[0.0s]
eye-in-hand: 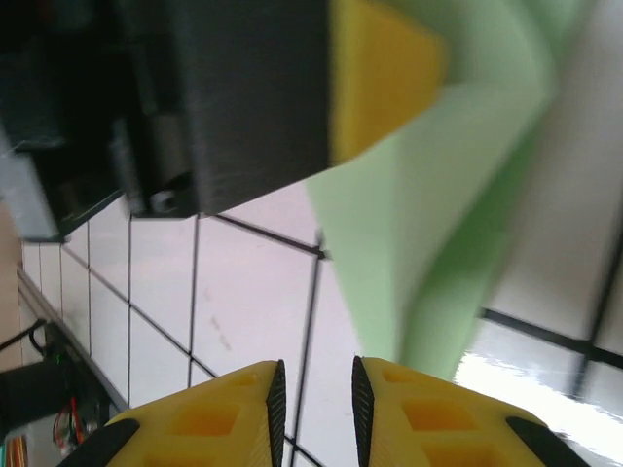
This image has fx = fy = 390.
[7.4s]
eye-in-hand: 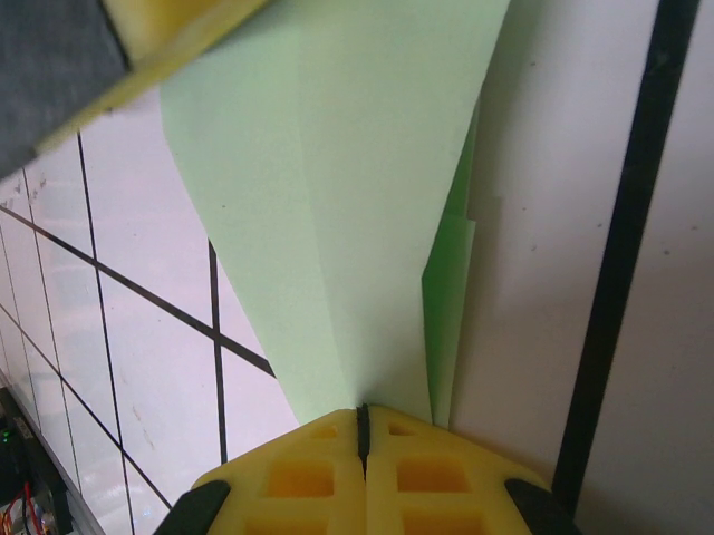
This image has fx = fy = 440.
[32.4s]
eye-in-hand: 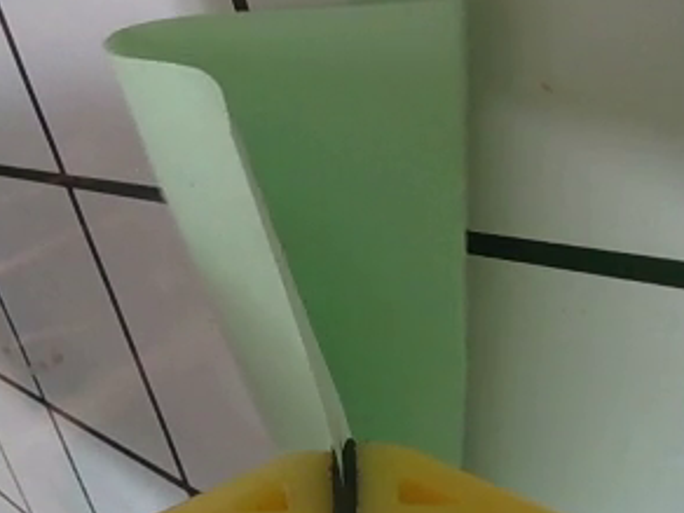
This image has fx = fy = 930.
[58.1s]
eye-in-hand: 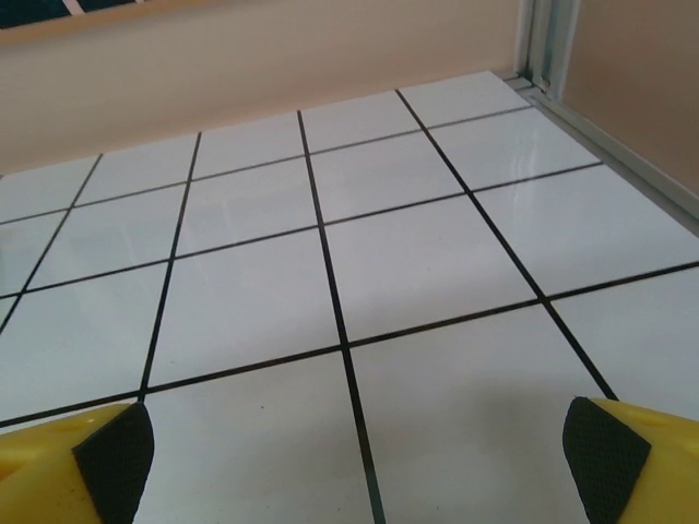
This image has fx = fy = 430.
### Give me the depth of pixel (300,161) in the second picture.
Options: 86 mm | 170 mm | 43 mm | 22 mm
86 mm

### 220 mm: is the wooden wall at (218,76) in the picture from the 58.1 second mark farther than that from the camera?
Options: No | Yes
Yes

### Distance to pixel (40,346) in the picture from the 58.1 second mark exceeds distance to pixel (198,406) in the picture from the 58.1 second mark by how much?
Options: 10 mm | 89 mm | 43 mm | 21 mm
43 mm

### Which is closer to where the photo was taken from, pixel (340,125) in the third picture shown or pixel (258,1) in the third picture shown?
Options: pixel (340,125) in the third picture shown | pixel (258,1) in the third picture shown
pixel (340,125) in the third picture shown

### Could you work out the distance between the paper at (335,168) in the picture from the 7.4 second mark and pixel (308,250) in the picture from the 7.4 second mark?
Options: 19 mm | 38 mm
19 mm

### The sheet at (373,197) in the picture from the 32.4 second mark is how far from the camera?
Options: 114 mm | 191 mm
114 mm

